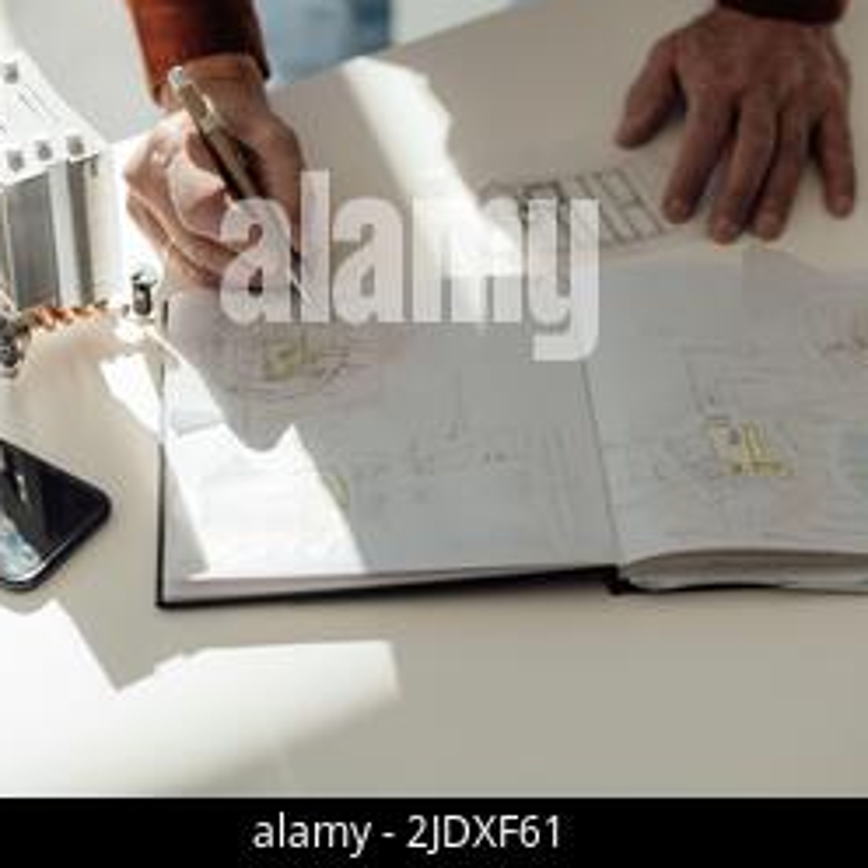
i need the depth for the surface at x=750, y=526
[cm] The depth is 140.2cm.
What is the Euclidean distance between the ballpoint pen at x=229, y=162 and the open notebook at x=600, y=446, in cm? Best guess: 26.1cm.
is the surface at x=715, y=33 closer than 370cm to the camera Yes
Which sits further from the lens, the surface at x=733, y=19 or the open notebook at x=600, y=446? The surface at x=733, y=19 is deeper.
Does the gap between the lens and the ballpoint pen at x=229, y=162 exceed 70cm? Yes
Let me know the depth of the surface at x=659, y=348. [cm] About 151.0cm.
